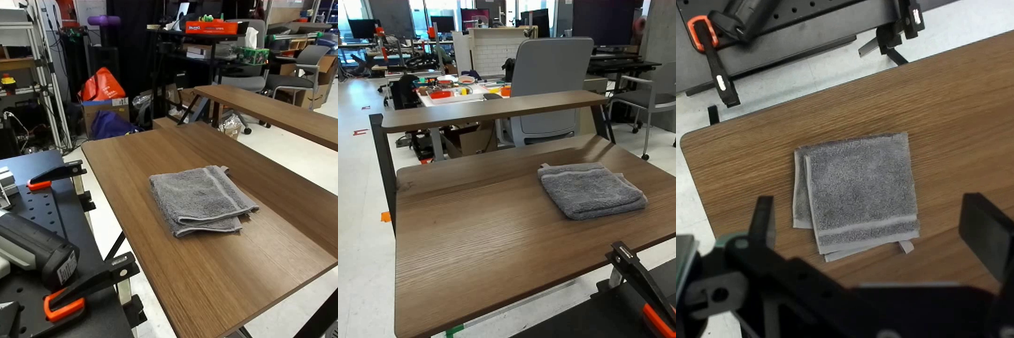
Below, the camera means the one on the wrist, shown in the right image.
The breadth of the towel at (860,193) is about 20.5 cm.
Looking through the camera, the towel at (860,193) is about 56.4 cm away.
